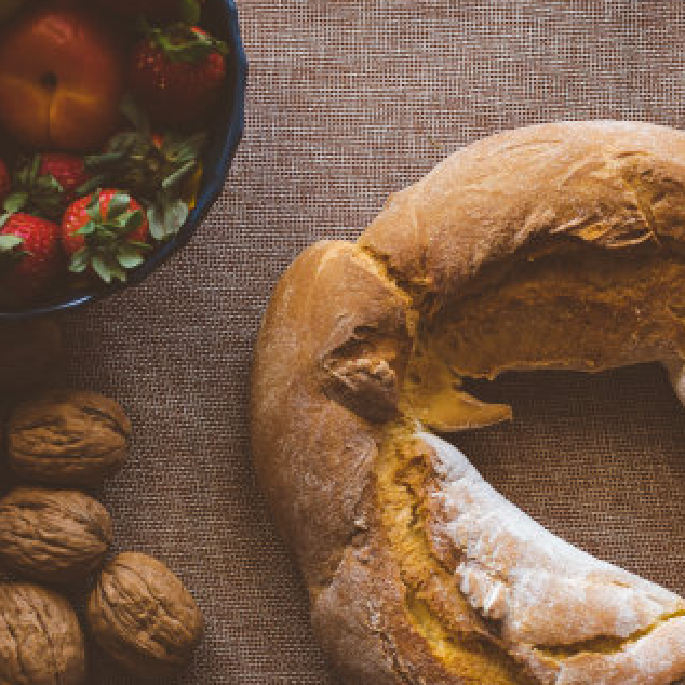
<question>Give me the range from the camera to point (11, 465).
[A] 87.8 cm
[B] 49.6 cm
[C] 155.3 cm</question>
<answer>B</answer>
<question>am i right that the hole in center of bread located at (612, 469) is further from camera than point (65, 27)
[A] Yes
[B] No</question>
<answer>A</answer>
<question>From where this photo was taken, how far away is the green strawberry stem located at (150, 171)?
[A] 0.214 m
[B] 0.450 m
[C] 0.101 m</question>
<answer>B</answer>
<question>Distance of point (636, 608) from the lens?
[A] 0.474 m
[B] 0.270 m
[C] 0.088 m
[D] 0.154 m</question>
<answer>A</answer>
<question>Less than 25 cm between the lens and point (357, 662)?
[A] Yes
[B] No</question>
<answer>B</answer>
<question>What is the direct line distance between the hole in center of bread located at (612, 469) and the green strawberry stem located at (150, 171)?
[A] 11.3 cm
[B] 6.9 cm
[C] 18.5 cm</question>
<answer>C</answer>
